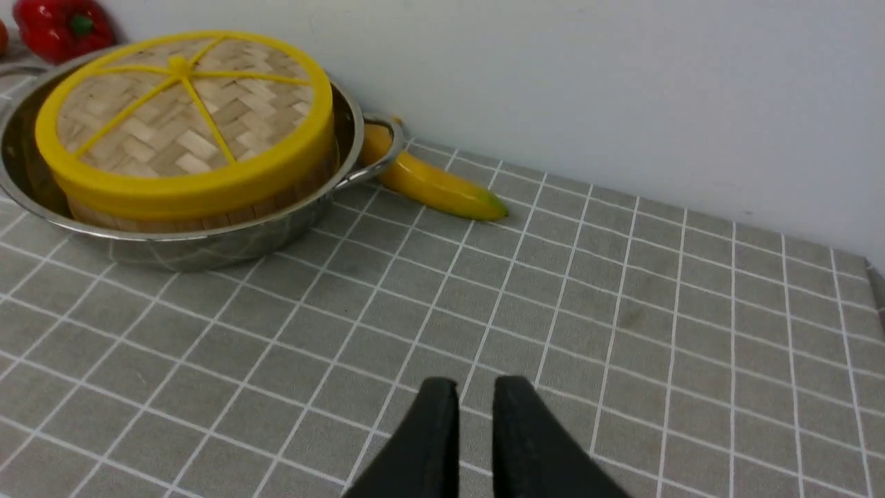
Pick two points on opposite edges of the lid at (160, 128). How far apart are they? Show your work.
True span ≈ 21.9 cm
Endpoints: (38, 146), (331, 105)
Apparent span = √((331 - 38)² + (146 - 105)²) = 296 px
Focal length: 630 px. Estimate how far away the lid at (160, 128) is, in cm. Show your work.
Depth = focal length × true span / apparent span = 630 × 21.9 / 296 = 46.6 cm
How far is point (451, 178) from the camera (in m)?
0.57
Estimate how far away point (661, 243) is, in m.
0.58
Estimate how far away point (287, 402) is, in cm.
43.1
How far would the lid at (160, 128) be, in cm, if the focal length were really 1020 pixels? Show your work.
Depth = focal length × true span / apparent span = 1020 × 21.9 / 296 = 75.5 cm
